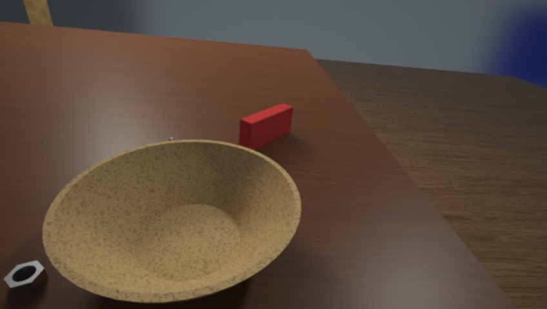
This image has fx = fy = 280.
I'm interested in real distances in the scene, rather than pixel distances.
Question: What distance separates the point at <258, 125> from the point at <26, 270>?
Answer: ~22.3 cm

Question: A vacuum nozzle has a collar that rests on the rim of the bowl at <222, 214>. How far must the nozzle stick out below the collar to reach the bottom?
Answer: ~4.0 cm

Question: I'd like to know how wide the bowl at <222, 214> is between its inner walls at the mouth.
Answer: ~14.3 cm

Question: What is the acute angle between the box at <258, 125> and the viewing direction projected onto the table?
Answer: ~34 degrees

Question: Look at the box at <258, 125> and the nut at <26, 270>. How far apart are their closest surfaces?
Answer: ~20.2 cm

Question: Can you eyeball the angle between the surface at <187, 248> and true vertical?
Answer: ~90 degrees

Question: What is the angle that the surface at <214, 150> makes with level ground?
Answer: ~57 degrees

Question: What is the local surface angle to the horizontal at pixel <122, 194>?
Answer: ~47 degrees

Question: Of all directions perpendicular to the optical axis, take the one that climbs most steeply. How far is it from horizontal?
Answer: ~60 degrees

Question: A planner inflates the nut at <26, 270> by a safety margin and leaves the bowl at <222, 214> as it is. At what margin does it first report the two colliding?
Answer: ~2.7 cm

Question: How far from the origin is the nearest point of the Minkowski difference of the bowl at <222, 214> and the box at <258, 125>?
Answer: ~6.2 cm

